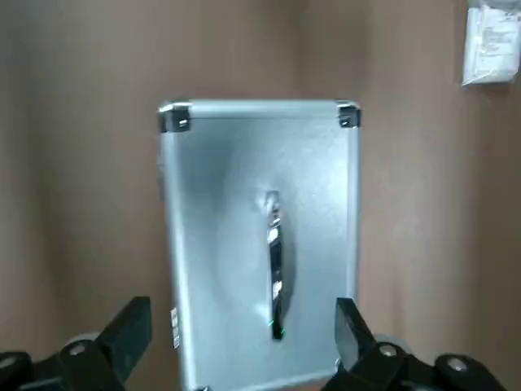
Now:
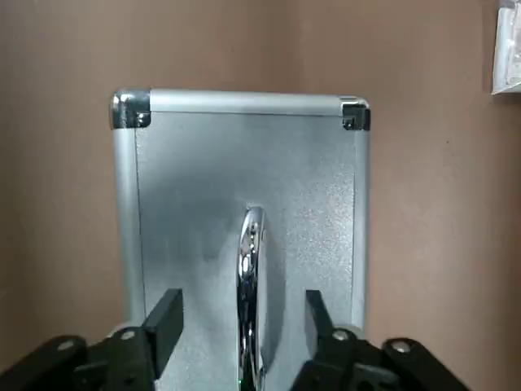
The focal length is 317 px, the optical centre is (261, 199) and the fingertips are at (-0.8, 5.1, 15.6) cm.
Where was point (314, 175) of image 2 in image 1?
[318, 165]
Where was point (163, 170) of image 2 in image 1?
[201, 165]
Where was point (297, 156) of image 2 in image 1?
[304, 150]
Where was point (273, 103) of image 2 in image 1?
[285, 109]
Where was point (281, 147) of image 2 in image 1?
[291, 143]
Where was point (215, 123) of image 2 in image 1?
[241, 126]
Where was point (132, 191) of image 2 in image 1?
[177, 182]
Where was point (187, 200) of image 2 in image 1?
[220, 188]
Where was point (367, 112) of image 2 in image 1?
[358, 112]
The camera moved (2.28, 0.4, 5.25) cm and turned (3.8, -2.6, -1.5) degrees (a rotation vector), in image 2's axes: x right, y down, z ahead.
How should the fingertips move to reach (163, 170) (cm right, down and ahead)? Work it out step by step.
Match in image 1: (201, 165)
Lens distortion: small
Corrected for the turn = (201, 165) rotated by (-3.8, 2.6, 1.5) degrees = (217, 185)
Parallax in x = 217 - 163 = 54 px
Pixels from centre = 217 - 261 = -44 px
Depth = (focal length * move right - pixels from centre * move ahead) / parallax = (317 * 2.28 - (-44) * 5.25) / 54 = (722.76 - (-231)) / 54 = 953.76 / 54 = 17.7 cm
Right of the camera = (x - centre x) * depth / focal length = (163 - 261) * 17.7 / 317 = -5.5 cm
Down from the camera = (y - centre y) * depth / focal length = (170 - 199) * 17.7 / 317 = -1.6 cm
From the fingertips = (right, down, depth) - fingertips = (-5.5, -1.6, 17.7) - (-0.8, 5.1, 15.6) = (-4.7, -6.7, 2.1) cm
If I closed now, would that point be between the fingertips? no
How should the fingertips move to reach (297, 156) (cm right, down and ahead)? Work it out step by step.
Match in image 1: (304, 150)
Lens distortion: small
Corrected for the turn = (304, 150) rotated by (-3.8, 2.6, 1.5) degrees = (319, 172)
Parallax in x = 319 - 297 = 22 px
Pixels from centre = 319 - 261 = 58 px
Depth = (focal length * move right - pixels from centre * move ahead) / parallax = (317 * 2.28 - 58 * 5.25) / 22 = (722.76 - 304.5) / 22 = 418.26 / 22 = 19.0 cm
Right of the camera = (x - centre x) * depth / focal length = (297 - 261) * 19.0 / 317 = 2.2 cm
Down from the camera = (y - centre y) * depth / focal length = (156 - 199) * 19.0 / 317 = -2.6 cm
From the fingertips = (right, down, depth) - fingertips = (2.2, -2.6, 19.0) - (-0.8, 5.1, 15.6) = (3.0, -7.7, 3.4) cm
If I closed now, would that point be between the fingertips? no
